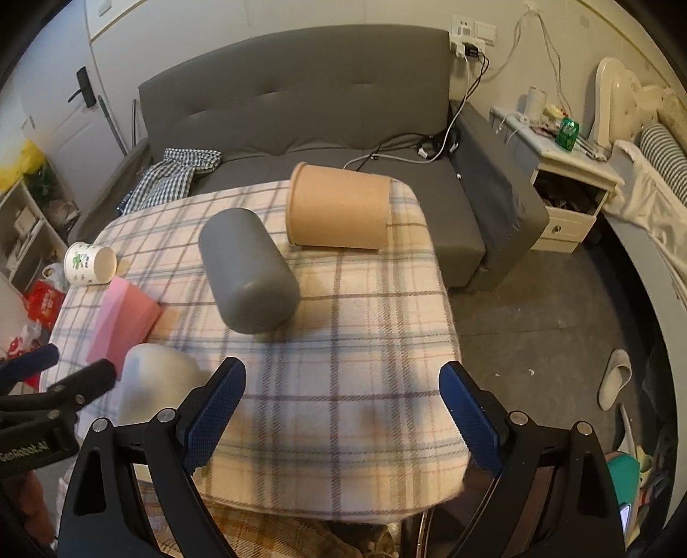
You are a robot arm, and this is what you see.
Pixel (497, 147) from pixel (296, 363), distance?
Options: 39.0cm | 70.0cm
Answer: 70.0cm
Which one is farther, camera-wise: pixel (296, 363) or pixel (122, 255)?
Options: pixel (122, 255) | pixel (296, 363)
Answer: pixel (122, 255)
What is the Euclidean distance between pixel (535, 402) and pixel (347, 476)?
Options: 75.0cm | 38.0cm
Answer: 75.0cm
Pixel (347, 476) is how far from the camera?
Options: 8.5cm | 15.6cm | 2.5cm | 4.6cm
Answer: 15.6cm
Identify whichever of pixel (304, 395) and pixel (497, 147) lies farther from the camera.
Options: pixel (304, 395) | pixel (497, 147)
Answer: pixel (497, 147)
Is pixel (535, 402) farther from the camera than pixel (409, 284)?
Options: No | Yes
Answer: Yes
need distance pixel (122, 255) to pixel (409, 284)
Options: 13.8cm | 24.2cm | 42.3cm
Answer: 42.3cm
